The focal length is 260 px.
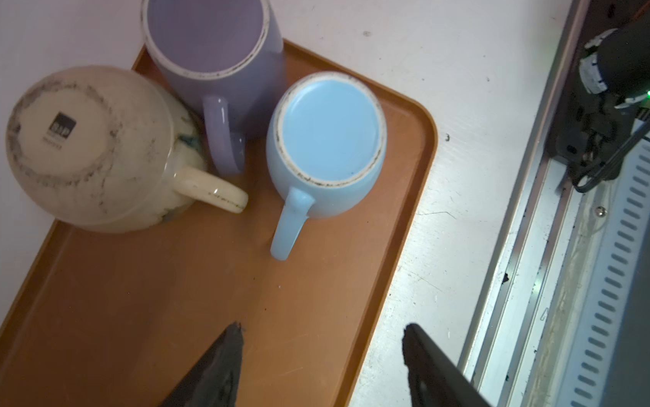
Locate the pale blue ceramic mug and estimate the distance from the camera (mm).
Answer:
(329, 126), 131 mm

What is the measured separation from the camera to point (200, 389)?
0.067 meters

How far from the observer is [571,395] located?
0.237 m

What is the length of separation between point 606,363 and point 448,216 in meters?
0.189

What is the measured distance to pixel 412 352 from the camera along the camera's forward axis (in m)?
0.089

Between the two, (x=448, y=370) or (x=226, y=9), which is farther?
(x=226, y=9)

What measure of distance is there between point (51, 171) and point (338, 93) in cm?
15.4

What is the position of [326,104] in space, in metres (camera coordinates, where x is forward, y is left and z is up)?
(0.130, -0.001, 0.047)

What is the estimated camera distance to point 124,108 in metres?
0.139

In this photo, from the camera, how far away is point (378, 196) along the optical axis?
23.3cm

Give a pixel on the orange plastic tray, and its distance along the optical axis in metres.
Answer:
[132, 307], 0.213 metres

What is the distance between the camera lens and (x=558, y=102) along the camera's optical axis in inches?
9.99

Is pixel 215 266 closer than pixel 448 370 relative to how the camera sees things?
No

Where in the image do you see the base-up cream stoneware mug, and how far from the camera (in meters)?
(83, 140), 0.134 meters

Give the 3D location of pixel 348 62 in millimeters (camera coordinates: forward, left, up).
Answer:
(241, -23, 125)

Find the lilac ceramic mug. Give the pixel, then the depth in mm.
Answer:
[207, 19], 146 mm

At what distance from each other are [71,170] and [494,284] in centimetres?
31.9

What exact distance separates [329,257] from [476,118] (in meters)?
0.188

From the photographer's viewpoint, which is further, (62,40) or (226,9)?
(62,40)

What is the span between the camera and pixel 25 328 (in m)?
0.206

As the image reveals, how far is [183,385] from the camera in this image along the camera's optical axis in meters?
0.067
